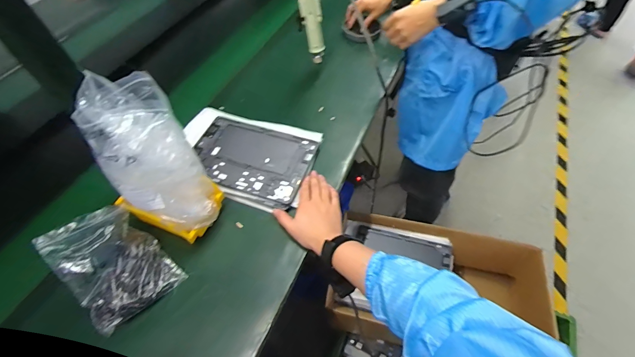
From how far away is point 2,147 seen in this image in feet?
2.462

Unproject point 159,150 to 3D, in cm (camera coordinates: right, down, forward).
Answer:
(-22.3, -4.0, 44.7)

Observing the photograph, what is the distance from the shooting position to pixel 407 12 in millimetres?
634

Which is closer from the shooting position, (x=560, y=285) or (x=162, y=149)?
(x=162, y=149)

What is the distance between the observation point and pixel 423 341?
343 millimetres

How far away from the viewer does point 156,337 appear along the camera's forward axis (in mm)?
489

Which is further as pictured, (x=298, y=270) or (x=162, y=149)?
(x=298, y=270)

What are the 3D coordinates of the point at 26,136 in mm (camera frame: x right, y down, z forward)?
(-720, -105, 783)

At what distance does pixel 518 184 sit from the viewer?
1382 millimetres

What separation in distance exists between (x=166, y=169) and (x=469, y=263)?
2.763 feet

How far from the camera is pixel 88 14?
1153mm

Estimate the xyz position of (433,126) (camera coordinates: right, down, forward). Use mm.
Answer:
(309, -139, 842)

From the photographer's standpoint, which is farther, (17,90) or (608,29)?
(608,29)

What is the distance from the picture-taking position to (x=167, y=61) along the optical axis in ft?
3.261

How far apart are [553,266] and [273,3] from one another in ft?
4.448

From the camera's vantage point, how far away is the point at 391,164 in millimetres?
1511

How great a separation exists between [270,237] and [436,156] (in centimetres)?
48.9

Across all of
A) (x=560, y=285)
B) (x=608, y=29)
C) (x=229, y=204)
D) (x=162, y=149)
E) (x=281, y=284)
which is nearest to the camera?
(x=162, y=149)

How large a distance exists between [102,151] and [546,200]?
155.7cm

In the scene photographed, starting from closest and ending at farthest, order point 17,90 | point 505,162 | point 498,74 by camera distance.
point 498,74, point 17,90, point 505,162

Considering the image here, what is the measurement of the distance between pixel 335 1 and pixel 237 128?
581 millimetres

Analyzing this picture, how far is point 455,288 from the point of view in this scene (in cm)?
37.0

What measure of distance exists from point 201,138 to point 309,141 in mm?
240
